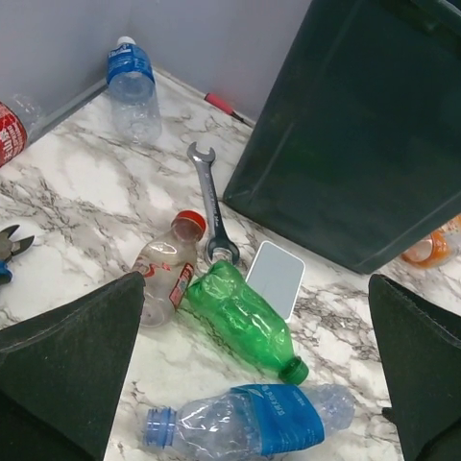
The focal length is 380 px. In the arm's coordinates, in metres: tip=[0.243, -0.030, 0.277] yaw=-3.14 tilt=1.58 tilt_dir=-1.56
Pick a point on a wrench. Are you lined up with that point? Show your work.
Wrench: pixel (219, 247)
Where the gripper would land if lowered vertically: (134, 432)
Offset right in the picture ≈ 0.055 m
Offset up in the picture ≈ 0.224 m
Picture right, in the arm's axes = (cos(yaw), sin(yaw)) = (cos(-3.14), sin(-3.14)) = (-1.000, -0.002)
Picture up, in the arm's axes = (-sin(yaw), cos(yaw)) = (0.002, -1.000)
Move = offset right * picture right + offset up * picture up = 0.055 * (-1.000, -0.002) + 0.224 * (0.002, -1.000) = (-0.055, -0.224) m
Target = tip + move = (0.243, -0.030) + (-0.055, -0.224) = (0.188, -0.254) m
Length of the move = sqrt((-0.055)^2 + (-0.224)^2) = 0.231 m
Lined up (within 0.02 m)? 0.231 >= 0.02, so no
